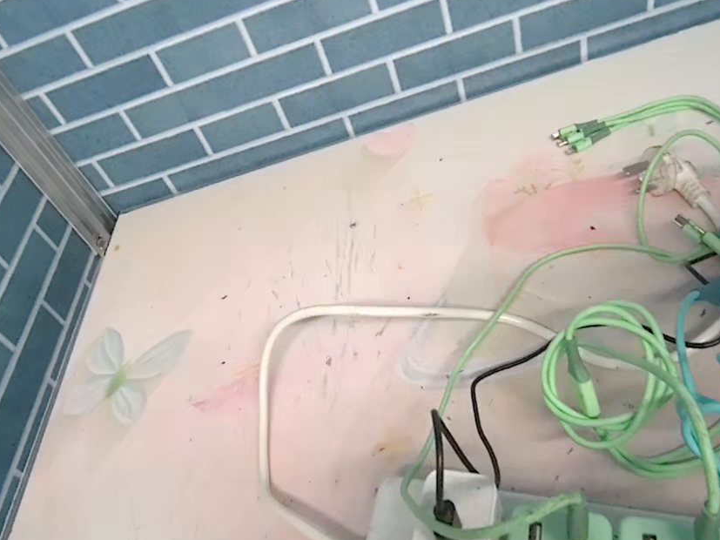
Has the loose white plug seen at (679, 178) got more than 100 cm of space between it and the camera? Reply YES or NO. NO
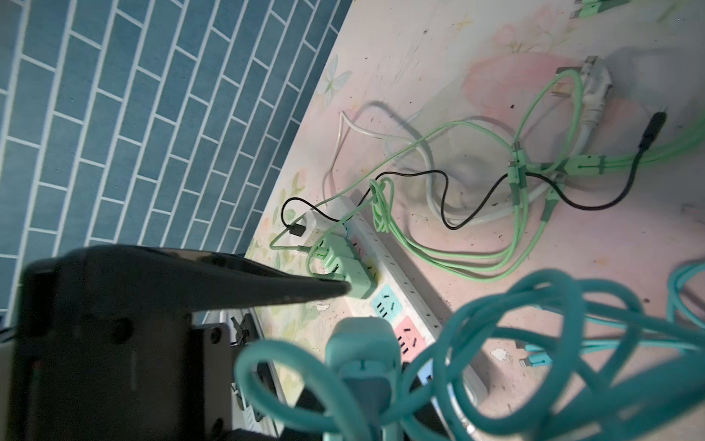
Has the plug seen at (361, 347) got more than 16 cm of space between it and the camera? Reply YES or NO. NO
